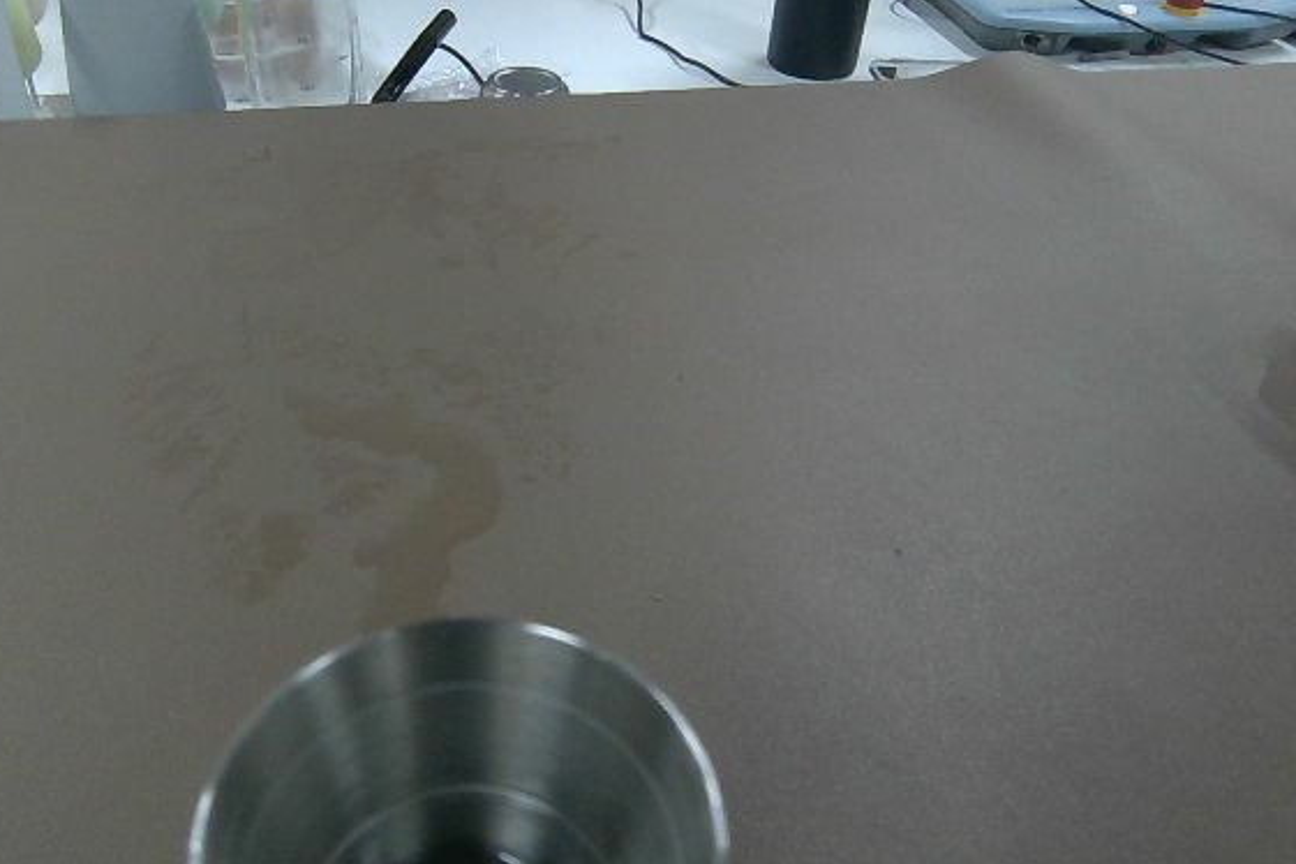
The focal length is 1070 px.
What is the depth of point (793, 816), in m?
0.228
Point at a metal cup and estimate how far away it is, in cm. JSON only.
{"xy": [467, 793], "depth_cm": 20.2}
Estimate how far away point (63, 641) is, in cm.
25.7
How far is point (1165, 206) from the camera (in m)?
0.456
